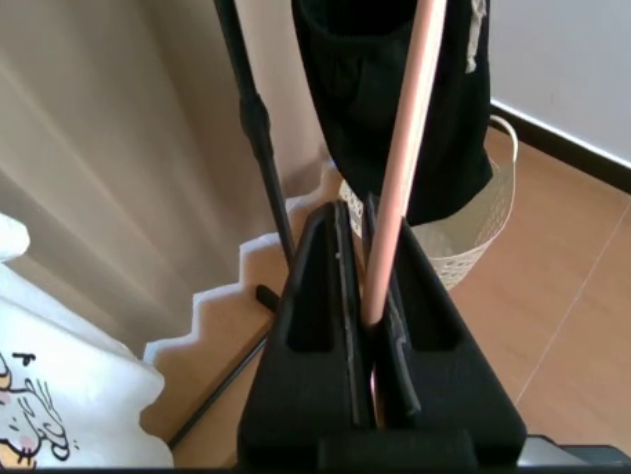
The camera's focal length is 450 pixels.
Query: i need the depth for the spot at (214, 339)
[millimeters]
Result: 1155 millimeters
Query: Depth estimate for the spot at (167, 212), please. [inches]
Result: 35.7 inches
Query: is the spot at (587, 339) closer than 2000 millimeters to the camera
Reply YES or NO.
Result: YES
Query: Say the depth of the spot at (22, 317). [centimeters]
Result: 49.9 centimeters
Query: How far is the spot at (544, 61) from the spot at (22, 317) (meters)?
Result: 1.513 meters
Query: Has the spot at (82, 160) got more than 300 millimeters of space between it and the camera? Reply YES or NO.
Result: YES
